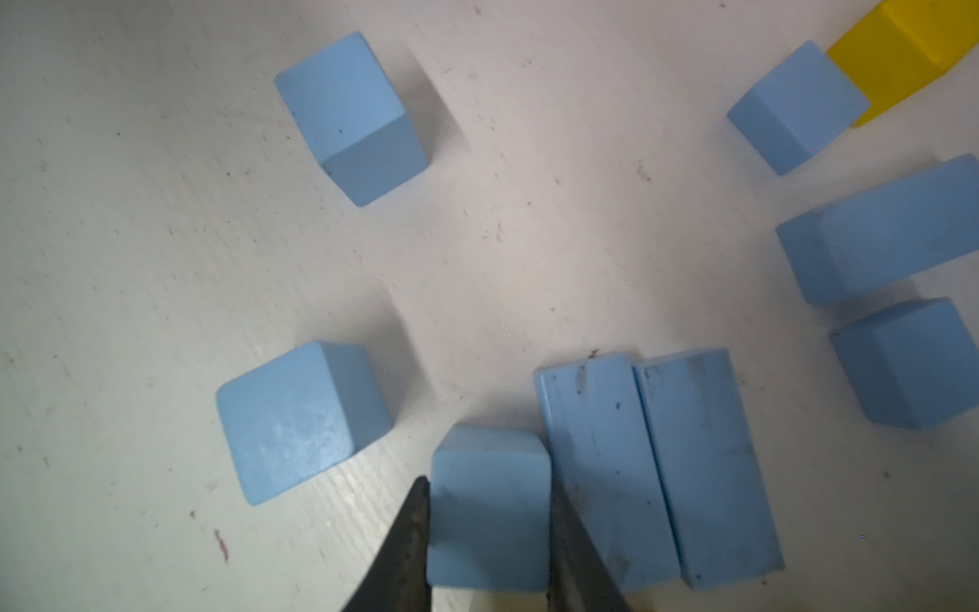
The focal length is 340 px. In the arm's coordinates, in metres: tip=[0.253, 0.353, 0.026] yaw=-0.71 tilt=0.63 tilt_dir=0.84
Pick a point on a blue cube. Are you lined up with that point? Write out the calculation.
Blue cube: pixel (490, 530)
Spot straight below the gripper: (495, 499)
Error right in the picture ≈ -0.002 m
Error up in the picture ≈ -0.003 m
Picture right, in the arm's axes = (cos(yaw), sin(yaw)) = (cos(-0.71), sin(-0.71)) = (0.758, -0.652)
Picture up, in the arm's axes = (-sin(yaw), cos(yaw)) = (0.652, 0.758)
Move = error right × picture right + error up × picture up = -0.002 × (0.758, -0.652) + (-0.003) × (0.652, 0.758) = (-0.003, -0.001) m
Target = tip + move = (0.253, 0.353) + (-0.003, -0.001) = (0.250, 0.352) m
Length of the move = √((-0.003)² + (-0.001)²) = 0.003 m
Lined up (within 0.02 m)? 0.003 < 0.02, so yes
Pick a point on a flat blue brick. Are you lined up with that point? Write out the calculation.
Flat blue brick: pixel (598, 466)
Spot straight below the gripper: (495, 499)
Error right in the picture ≈ 0.032 m
Error up in the picture ≈ 0.006 m
Picture right, in the arm's axes = (cos(yaw), sin(yaw)) = (cos(-0.71), sin(-0.71)) = (0.758, -0.652)
Picture up, in the arm's axes = (-sin(yaw), cos(yaw)) = (0.652, 0.758)
Move = error right × picture right + error up × picture up = 0.032 × (0.758, -0.652) + 0.006 × (0.652, 0.758) = (0.028, -0.016) m
Target = tip + move = (0.253, 0.353) + (0.028, -0.016) = (0.281, 0.337) m
Length of the move = √(0.028² + (-0.016)²) = 0.032 m
Lined up (within 0.02 m)? 0.032 ≥ 0.02, so no
